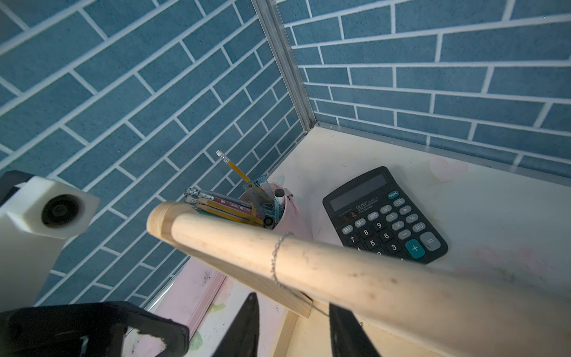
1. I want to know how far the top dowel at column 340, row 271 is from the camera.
Around 0.064 meters.
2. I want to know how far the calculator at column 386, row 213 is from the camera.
Around 0.304 meters.
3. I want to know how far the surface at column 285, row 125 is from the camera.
Around 0.550 meters.
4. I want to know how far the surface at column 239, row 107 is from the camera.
Around 0.448 meters.
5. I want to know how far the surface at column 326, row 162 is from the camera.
Around 0.445 meters.
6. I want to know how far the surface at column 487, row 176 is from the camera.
Around 0.300 meters.
